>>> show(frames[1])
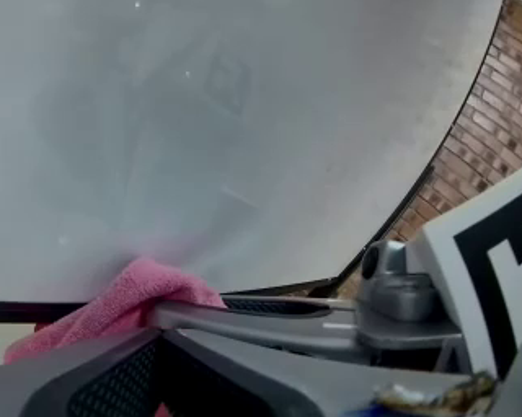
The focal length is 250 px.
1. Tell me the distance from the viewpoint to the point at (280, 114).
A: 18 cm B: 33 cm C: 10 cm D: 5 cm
A
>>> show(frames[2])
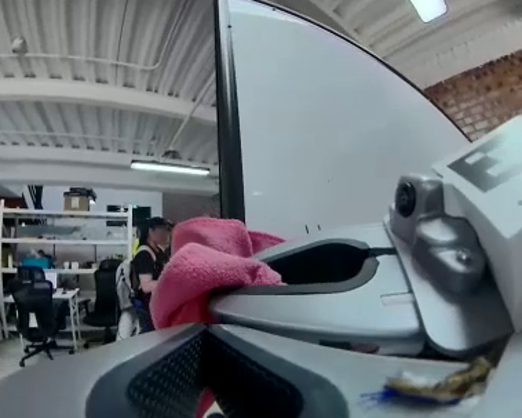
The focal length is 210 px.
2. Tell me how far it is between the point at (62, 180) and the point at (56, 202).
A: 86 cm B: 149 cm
A
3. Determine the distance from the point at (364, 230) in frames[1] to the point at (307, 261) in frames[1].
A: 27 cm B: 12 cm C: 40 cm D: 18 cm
D
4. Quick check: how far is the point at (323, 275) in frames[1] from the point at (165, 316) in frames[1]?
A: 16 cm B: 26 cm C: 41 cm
C
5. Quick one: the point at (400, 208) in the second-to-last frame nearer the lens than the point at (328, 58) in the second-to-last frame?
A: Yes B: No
B
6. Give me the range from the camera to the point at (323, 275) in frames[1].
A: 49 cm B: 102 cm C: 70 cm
A
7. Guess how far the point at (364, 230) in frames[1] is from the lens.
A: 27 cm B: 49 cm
B
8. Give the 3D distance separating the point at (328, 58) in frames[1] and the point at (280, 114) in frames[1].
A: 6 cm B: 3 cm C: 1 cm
A
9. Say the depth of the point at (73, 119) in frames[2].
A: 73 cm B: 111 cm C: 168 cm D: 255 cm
C
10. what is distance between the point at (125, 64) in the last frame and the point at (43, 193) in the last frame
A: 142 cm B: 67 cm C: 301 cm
C
